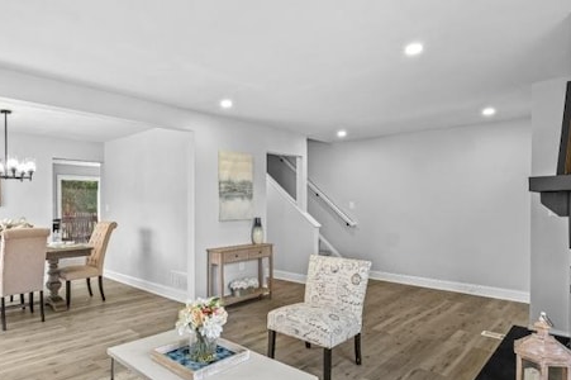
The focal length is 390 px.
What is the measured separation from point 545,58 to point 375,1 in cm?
186

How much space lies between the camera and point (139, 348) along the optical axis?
2150mm

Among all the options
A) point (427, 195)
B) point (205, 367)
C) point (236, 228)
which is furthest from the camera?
point (427, 195)

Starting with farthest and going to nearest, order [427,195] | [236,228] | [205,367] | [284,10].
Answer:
[427,195] > [236,228] > [284,10] > [205,367]

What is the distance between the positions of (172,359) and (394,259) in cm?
510

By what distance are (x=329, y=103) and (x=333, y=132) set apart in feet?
5.74

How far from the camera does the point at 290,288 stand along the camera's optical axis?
19.3 ft

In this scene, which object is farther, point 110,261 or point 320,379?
point 110,261

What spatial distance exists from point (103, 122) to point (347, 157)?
4139 millimetres

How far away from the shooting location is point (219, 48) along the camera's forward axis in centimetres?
281

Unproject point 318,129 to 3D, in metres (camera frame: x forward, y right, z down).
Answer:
(6.00, 0.47, -0.91)

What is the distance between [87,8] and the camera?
212 centimetres

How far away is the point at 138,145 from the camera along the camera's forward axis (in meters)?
5.79

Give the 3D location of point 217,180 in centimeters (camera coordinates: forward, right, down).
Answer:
(489, -89, -12)

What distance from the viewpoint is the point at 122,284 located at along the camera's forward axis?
5822 millimetres

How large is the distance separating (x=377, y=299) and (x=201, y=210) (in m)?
2.63

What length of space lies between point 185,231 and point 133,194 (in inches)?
58.5

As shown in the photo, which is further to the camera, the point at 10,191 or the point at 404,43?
the point at 10,191

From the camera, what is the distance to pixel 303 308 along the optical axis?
10.0 ft

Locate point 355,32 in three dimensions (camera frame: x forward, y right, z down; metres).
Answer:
(2.65, 0.44, -1.04)

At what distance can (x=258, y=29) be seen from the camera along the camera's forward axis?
2.54 m

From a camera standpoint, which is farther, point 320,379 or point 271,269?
point 271,269

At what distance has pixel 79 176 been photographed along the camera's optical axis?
799 centimetres
